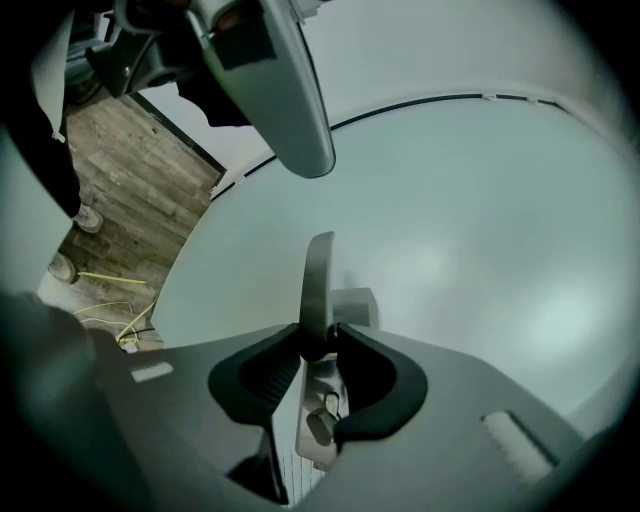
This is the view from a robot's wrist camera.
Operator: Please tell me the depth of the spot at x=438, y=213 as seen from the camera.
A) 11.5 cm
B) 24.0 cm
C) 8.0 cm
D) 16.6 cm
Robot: B
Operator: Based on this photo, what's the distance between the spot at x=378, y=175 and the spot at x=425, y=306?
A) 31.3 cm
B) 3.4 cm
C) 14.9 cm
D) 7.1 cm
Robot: A
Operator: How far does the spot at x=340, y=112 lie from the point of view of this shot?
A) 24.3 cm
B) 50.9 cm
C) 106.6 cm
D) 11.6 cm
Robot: B
